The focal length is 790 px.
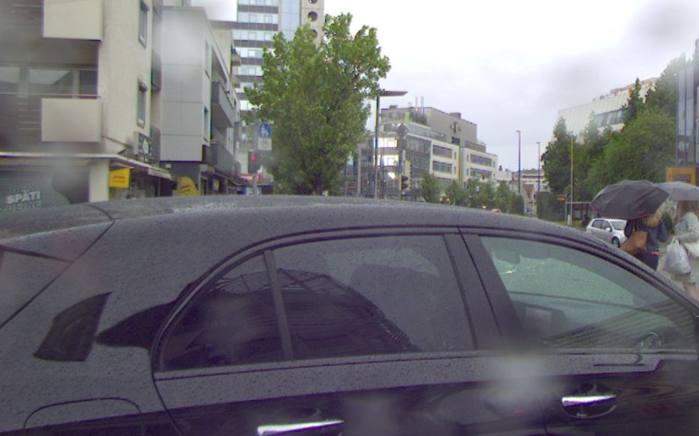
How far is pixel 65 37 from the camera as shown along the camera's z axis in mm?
22915

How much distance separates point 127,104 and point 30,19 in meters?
4.61

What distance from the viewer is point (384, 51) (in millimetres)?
31190

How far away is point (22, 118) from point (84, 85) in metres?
2.89

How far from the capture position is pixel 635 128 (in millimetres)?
66746

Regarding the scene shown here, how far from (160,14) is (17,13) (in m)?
9.30

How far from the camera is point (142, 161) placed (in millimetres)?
28302

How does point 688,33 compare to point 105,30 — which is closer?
point 688,33

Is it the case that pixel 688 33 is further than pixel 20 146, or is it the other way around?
pixel 20 146

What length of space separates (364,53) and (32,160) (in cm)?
1339

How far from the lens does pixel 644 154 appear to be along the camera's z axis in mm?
66383

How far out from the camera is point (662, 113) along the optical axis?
66.7 m

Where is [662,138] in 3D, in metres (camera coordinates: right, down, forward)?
(27.01, -6.55, 66.68)

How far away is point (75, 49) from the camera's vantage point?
78.0 ft

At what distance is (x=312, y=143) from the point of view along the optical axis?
105 feet

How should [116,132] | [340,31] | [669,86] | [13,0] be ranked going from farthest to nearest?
1. [669,86]
2. [340,31]
3. [116,132]
4. [13,0]

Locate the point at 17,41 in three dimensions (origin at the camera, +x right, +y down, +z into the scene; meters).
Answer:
(-9.73, -5.02, 23.48)

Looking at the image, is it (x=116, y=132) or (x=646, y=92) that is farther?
(x=646, y=92)

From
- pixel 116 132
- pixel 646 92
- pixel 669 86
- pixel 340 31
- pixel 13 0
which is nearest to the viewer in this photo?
pixel 13 0

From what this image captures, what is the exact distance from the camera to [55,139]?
22387 millimetres

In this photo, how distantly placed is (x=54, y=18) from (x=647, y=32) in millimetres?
17023

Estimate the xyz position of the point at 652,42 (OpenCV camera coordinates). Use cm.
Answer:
(403, -225, 1024)

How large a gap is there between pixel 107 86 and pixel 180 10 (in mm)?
10401
